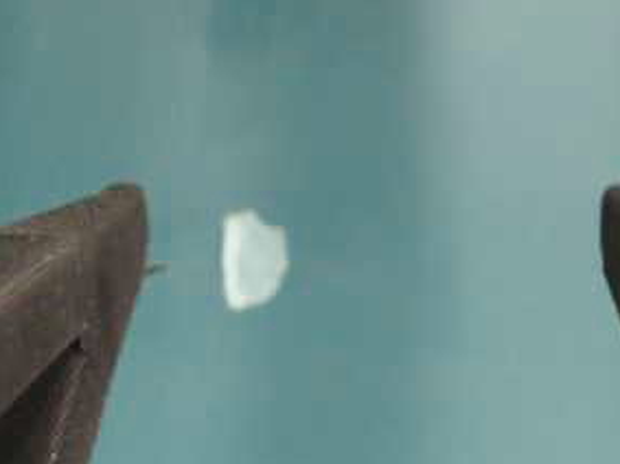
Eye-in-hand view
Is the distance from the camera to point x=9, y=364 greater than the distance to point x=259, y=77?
No
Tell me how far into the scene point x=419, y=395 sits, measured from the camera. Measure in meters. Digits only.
0.26
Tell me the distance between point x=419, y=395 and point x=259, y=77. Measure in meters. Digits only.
0.07
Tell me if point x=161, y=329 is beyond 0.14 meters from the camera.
Yes
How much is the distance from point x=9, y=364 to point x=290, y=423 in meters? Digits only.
0.15
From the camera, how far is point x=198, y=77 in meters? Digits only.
0.27
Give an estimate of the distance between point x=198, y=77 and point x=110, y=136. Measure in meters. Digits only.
0.02
